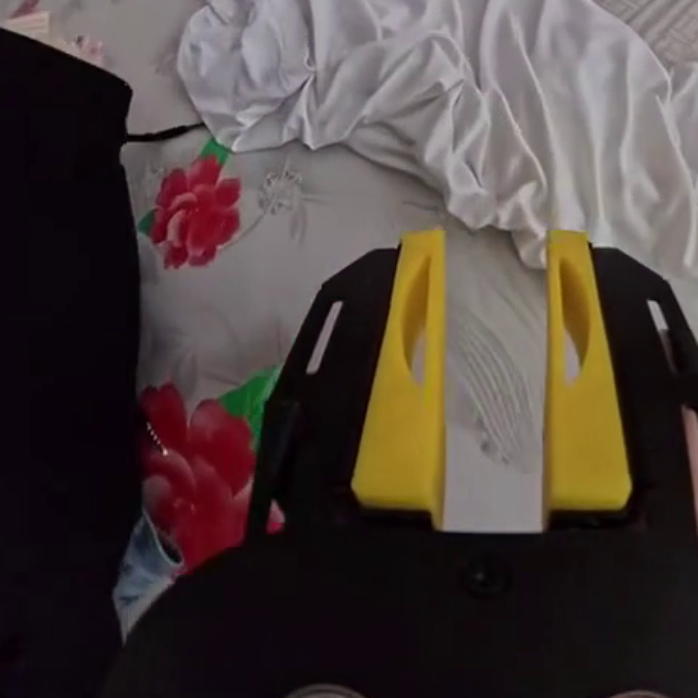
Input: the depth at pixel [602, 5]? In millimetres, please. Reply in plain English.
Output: The z-distance from the camera to pixel [602, 5] is 188 millimetres.
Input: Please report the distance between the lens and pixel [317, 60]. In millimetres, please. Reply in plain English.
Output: Relative to the camera, pixel [317, 60] sits at a depth of 258 millimetres.
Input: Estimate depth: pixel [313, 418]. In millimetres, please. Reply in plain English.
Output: The distance from the camera to pixel [313, 418] is 80 millimetres.
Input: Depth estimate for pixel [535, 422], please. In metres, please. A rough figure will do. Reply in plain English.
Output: The camera is separated from pixel [535, 422] by 0.22 metres.
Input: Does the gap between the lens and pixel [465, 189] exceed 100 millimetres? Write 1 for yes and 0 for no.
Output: 1
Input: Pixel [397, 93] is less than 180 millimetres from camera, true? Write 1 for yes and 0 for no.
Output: 0
